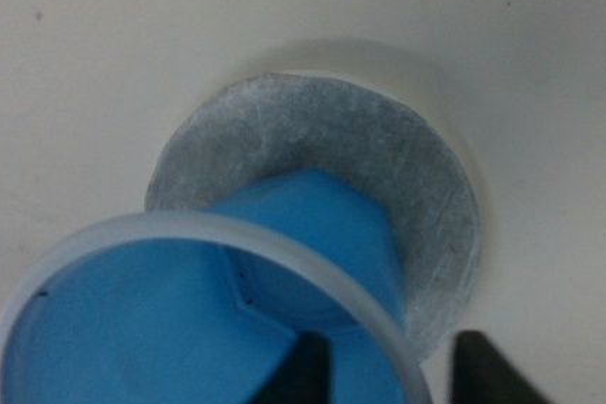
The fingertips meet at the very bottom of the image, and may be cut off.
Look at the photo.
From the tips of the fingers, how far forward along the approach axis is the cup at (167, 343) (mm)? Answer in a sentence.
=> Projected onto the approach axis, the distance from the fingertips to the cup at (167, 343) comes to 41 mm.
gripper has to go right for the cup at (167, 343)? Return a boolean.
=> false
